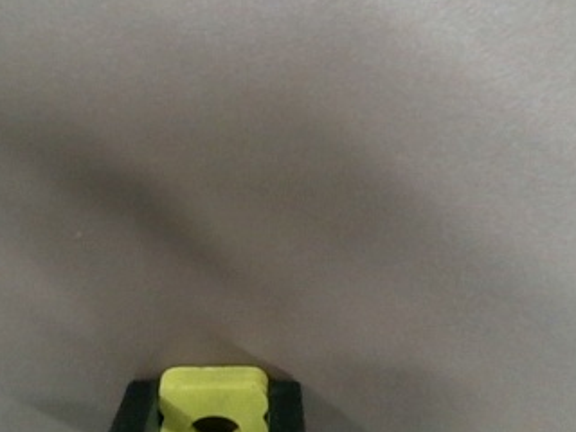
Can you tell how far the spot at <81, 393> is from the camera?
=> 15.8 cm, roughly.
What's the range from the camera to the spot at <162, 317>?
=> 15.2 cm.
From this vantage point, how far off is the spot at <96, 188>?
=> Close to 14.2 cm.
